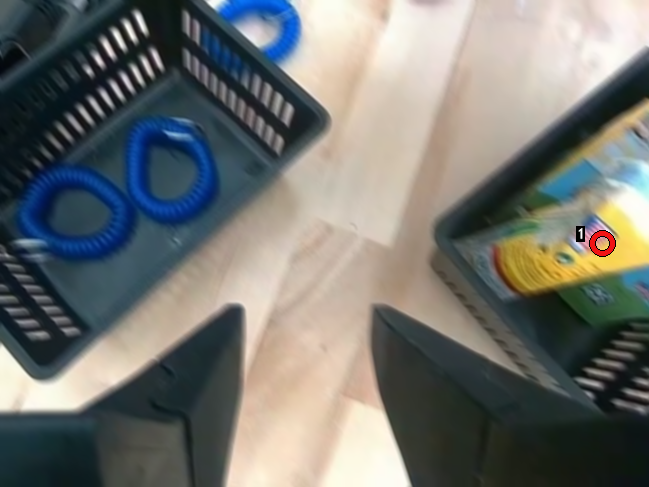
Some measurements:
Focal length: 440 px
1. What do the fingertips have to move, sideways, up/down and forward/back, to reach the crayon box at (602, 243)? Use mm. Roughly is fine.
right by 98 / up by 6 / forward by 38
